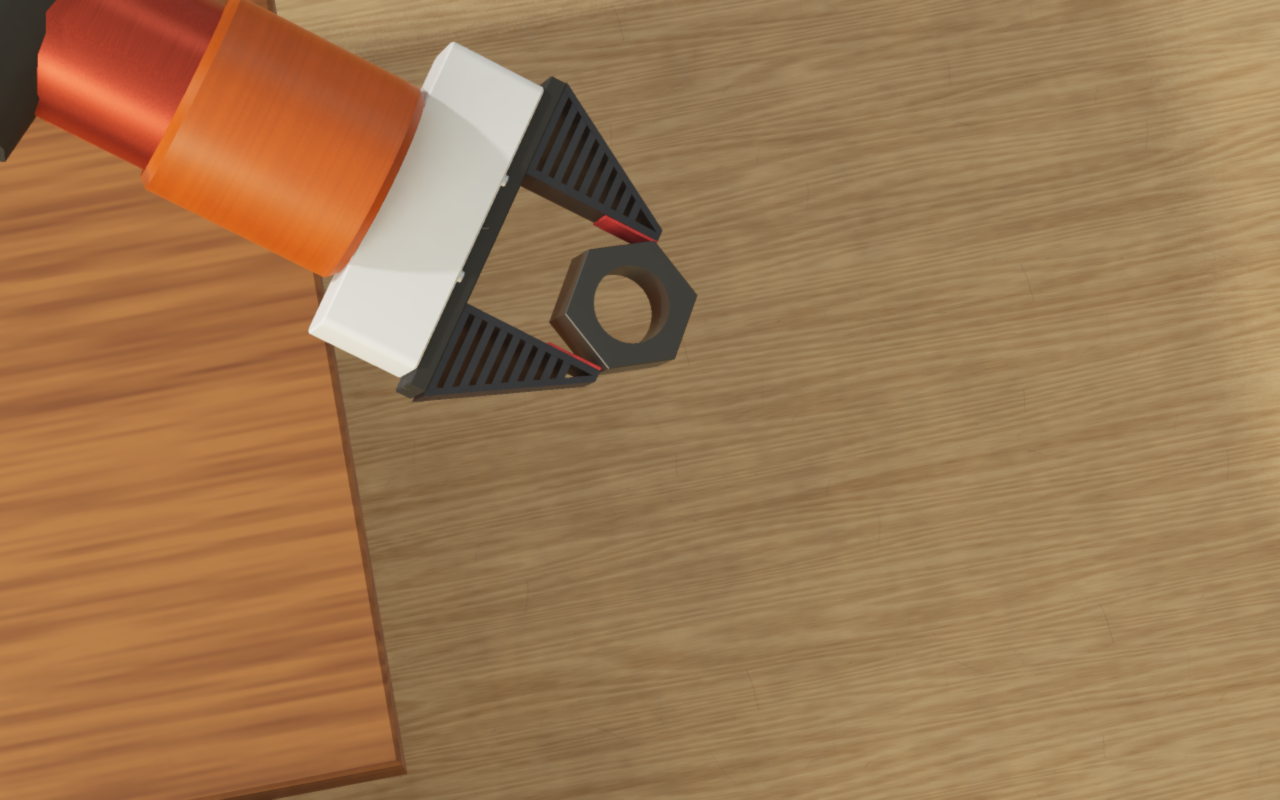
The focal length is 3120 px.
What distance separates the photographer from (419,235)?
3.175 feet

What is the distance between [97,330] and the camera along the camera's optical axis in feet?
4.177

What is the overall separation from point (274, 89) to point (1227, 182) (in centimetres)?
116.6

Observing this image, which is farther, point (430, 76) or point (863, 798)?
point (863, 798)

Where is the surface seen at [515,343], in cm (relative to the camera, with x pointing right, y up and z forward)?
(-3.9, 1.8, 97.8)

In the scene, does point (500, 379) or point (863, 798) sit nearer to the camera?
point (500, 379)

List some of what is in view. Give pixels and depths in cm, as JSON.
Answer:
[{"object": "nut", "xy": [660, 293], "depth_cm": 99.7}]

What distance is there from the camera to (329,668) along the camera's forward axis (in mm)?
1237

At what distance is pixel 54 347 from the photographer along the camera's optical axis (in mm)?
1271

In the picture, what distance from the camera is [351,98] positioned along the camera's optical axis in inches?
37.33

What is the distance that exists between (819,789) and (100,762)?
75.1cm

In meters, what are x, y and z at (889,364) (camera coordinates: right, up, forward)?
(0.157, 0.022, 1.968)

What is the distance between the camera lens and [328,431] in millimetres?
1262

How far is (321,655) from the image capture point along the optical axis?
1.238 m

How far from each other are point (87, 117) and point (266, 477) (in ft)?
1.103

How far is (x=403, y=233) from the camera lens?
96.6 centimetres

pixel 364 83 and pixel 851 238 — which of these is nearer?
pixel 364 83

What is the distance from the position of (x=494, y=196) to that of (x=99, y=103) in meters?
0.126
